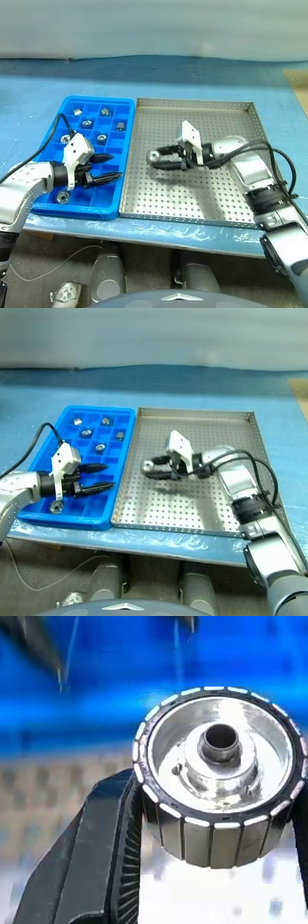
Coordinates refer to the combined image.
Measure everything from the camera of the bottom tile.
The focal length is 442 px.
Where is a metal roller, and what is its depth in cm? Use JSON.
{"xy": [222, 752], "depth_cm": 8.4}
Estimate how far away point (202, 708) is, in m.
0.100
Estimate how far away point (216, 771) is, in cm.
8.6
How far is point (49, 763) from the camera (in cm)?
18.0
